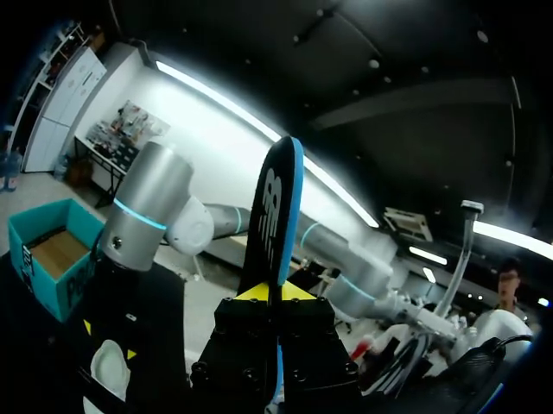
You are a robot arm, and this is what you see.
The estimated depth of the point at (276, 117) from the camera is 290 centimeters.
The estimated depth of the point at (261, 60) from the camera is 220 centimeters.
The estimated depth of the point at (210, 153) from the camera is 282 centimeters.
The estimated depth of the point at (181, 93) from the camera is 244 centimeters.
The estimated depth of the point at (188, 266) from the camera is 247 centimeters.
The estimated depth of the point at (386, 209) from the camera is 327 centimeters.
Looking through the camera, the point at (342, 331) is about 294 centimeters away.
